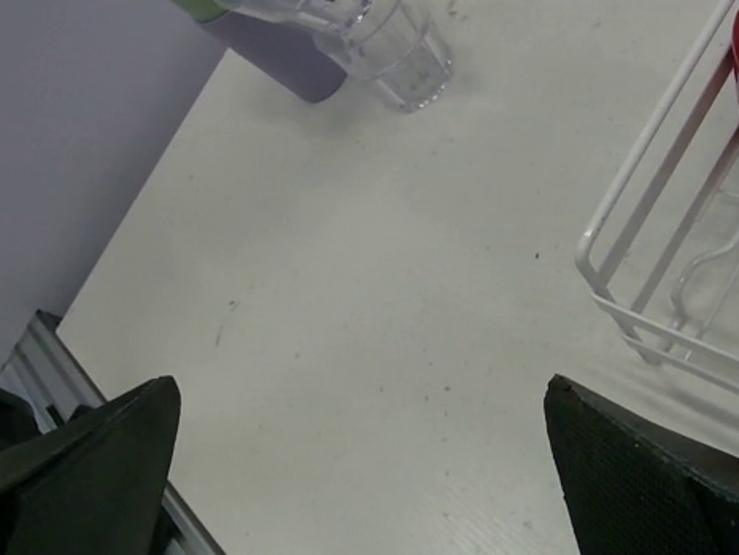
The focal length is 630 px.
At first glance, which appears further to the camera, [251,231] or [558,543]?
[251,231]

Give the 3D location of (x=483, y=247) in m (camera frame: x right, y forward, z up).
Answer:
(0.076, 0.420, 0.020)

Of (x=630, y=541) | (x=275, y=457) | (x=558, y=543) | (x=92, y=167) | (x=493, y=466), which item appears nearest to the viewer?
(x=630, y=541)

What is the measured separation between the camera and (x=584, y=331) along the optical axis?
14.12 inches

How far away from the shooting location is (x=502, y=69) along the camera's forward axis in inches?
18.56

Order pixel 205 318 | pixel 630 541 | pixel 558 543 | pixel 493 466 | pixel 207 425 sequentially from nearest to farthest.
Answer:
pixel 630 541 → pixel 558 543 → pixel 493 466 → pixel 207 425 → pixel 205 318

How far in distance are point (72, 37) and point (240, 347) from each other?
39.7cm

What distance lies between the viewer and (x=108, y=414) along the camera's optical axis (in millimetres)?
112

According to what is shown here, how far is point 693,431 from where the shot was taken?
12.08 inches

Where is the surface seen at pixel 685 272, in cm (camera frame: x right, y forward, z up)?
(17.0, 33.7, 0.2)

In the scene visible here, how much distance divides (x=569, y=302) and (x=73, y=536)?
12.70 inches

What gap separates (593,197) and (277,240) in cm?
26.9

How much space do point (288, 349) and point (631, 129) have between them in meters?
0.286

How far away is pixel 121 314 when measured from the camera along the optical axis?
25.46 inches

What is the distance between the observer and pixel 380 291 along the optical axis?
45.7 cm

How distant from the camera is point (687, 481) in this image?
82 mm

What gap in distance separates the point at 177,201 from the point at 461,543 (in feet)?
1.540

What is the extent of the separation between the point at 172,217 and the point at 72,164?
0.149 metres

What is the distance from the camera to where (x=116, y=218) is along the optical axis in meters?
0.757

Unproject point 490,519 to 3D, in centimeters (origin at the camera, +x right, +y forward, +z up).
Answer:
(6.8, 34.6, -13.6)

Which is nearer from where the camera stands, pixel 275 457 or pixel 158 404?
pixel 158 404

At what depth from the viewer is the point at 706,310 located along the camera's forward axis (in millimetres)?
325
